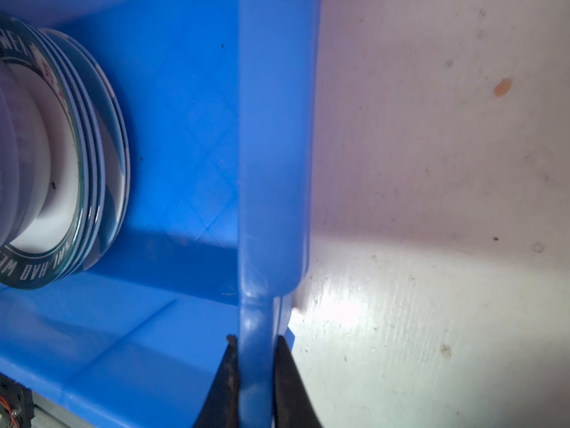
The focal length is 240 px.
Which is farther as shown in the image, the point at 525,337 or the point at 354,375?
the point at 354,375

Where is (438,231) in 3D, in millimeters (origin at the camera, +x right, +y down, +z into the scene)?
(85, 9, 145)

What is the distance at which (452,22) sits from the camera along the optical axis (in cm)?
13.1

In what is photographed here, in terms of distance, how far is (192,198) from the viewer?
177mm

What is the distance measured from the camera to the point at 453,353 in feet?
0.50

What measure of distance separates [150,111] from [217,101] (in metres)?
0.06

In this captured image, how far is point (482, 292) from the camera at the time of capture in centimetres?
14.5

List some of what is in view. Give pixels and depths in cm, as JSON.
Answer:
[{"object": "blue-and-white striped plate", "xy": [110, 155], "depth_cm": 16.8}]

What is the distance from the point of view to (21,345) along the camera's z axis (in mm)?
133

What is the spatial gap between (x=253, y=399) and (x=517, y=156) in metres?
0.16

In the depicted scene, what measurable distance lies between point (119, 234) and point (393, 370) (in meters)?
0.23

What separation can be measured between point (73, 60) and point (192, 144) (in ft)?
0.34

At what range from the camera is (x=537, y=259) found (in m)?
0.14

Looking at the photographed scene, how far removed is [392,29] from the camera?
13.7 centimetres

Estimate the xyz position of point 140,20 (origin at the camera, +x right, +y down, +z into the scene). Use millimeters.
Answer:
(-107, -134, 165)

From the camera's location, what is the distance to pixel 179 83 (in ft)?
0.54

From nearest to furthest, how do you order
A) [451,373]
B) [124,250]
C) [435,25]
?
1. [435,25]
2. [451,373]
3. [124,250]
